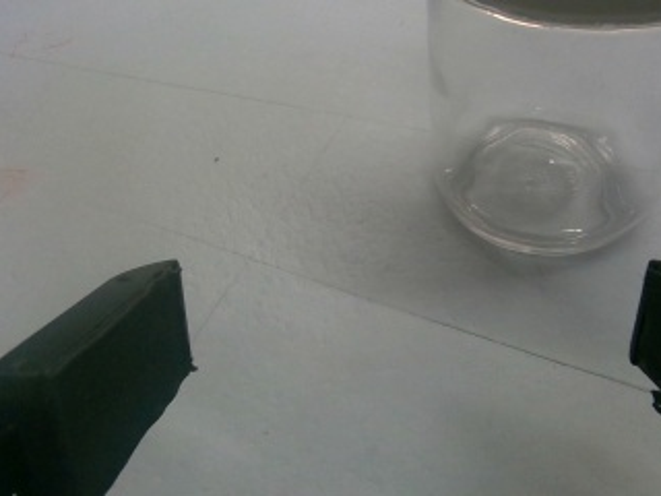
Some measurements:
Query: distance from camera to the tabletop located at (x=240, y=342), in centimetres?
Result: Approx. 16.6 cm
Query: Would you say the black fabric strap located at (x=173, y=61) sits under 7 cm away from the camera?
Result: I can't spot any black fabric strap.
